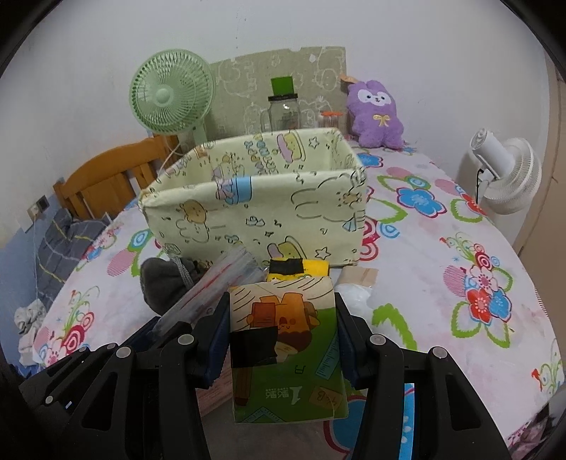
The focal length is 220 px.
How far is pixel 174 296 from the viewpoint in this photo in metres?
0.171

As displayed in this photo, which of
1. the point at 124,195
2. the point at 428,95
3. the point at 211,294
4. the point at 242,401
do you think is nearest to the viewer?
the point at 242,401

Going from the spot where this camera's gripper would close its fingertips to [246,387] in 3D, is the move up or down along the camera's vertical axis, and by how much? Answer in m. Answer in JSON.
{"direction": "down", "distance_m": 0.027}

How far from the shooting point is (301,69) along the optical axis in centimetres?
46.3

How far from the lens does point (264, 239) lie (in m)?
0.179

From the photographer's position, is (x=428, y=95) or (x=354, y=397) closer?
(x=354, y=397)

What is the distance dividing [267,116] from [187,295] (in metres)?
0.589

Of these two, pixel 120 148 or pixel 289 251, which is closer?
pixel 289 251

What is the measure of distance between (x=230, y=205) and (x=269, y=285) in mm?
81

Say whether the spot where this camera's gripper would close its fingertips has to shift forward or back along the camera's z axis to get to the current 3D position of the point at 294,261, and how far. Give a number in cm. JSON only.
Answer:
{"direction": "forward", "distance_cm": 5.3}

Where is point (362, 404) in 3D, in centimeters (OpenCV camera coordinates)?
(5.3, 10.6, 10.6)

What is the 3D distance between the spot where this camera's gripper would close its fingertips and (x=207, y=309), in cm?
5.7

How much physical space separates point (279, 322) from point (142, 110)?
54.2 cm

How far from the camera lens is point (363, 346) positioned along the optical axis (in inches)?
2.78

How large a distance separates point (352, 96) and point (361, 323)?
1.858 feet

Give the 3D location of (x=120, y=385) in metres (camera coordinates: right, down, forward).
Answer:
(-0.052, 0.046, 0.044)

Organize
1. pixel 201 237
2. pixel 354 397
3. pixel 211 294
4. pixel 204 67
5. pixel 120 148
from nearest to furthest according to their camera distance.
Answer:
1. pixel 354 397
2. pixel 211 294
3. pixel 201 237
4. pixel 204 67
5. pixel 120 148

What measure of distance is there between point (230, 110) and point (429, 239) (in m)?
0.619

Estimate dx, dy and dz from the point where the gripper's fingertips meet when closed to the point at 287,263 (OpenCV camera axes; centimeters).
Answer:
(0.4, -1.9, 5.3)

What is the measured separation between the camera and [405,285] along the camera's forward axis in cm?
17.1

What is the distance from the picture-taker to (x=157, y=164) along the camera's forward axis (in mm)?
664

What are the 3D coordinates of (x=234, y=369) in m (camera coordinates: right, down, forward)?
(-0.021, 0.057, 0.084)

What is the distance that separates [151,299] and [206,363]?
0.127m

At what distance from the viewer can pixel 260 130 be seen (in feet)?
1.956

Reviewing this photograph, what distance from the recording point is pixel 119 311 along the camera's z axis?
0.620 feet

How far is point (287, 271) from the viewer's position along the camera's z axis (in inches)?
6.90

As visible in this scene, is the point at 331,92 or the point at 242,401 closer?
the point at 242,401
